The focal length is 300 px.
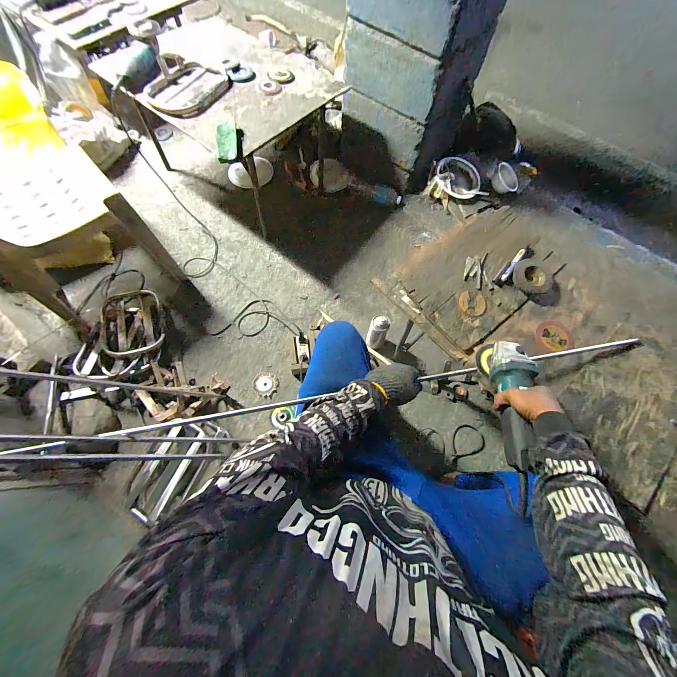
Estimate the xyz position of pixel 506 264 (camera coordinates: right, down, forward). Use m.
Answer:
(0.442, -0.193, 0.797)

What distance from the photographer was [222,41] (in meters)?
1.169

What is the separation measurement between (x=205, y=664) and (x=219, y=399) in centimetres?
93.5

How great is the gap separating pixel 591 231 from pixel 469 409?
119.7cm

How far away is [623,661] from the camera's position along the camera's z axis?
239mm

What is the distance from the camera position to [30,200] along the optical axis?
0.861 metres

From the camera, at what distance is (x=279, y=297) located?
4.013ft

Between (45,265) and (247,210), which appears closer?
(45,265)

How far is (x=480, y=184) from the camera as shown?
134.4 centimetres

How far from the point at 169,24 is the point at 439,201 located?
1375 millimetres

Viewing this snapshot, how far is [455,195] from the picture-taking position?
1344 mm

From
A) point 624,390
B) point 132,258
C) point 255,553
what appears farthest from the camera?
point 132,258

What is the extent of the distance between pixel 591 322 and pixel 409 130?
0.933 meters

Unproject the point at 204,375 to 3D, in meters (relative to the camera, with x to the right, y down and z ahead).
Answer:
(-0.466, 0.129, 1.056)

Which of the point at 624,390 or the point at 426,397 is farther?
the point at 426,397

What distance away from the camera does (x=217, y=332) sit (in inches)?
45.40

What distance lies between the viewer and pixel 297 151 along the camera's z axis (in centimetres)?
142.8

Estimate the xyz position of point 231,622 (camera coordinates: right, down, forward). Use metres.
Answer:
(-0.061, 0.161, 0.172)

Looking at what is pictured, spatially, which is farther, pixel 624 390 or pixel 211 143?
pixel 211 143

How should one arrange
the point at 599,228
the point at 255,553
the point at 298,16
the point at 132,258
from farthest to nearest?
the point at 298,16, the point at 599,228, the point at 132,258, the point at 255,553

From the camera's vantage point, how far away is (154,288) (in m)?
1.123

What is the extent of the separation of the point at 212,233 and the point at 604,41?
203.8cm

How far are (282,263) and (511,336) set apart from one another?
90.9cm
